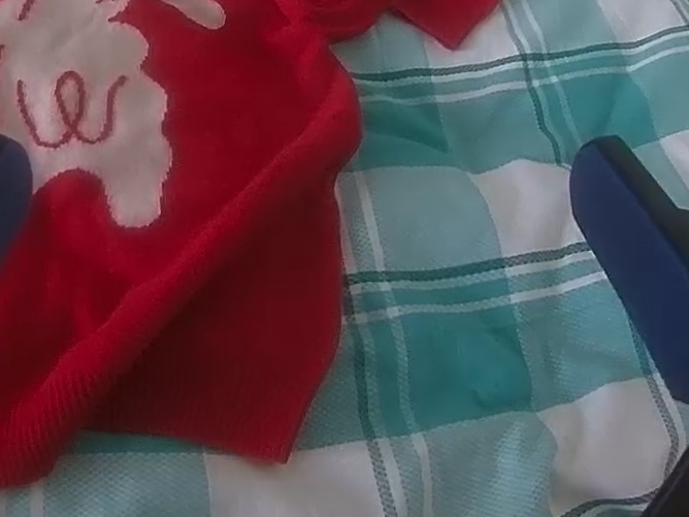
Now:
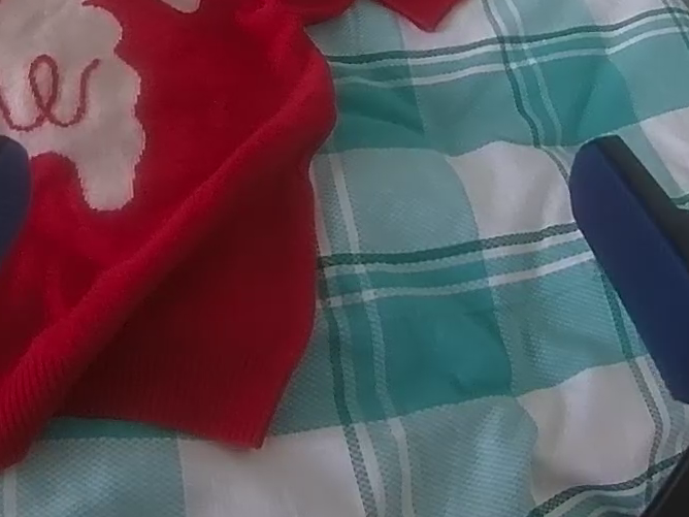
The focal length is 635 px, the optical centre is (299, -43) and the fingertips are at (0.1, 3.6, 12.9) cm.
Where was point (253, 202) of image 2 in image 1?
[280, 220]
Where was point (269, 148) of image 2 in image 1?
[296, 165]
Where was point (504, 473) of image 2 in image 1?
[524, 487]
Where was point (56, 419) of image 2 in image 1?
[83, 434]
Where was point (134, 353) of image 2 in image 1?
[162, 369]
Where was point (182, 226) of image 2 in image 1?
[209, 243]
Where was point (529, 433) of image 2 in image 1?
[549, 448]
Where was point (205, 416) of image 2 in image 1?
[232, 432]
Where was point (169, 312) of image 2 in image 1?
[197, 329]
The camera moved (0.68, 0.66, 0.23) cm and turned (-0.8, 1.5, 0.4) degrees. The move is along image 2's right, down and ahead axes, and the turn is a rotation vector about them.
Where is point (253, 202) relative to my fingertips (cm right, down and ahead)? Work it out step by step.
In image 1: (280, 220)
Lens distortion: too large to triangulate
Depth by eye: about 31.5 cm
Right of the camera: about -2.4 cm
Down from the camera: about 12.9 cm
Offset = (right, down, depth) - fingertips = (-2.4, 12.9, 31.5) - (0.1, 3.6, 12.9) = (-2.5, 9.3, 18.6) cm
Between the fingers? no
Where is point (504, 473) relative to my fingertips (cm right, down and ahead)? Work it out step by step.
In image 1: (524, 487)
Lens distortion: too large to triangulate
Depth by eye: about 21.4 cm
Right of the camera: about 9.7 cm
Down from the camera: about 24.4 cm
Offset = (right, down, depth) - fingertips = (9.7, 24.4, 21.4) - (0.1, 3.6, 12.9) = (9.6, 20.8, 8.5) cm
Between the fingers? no
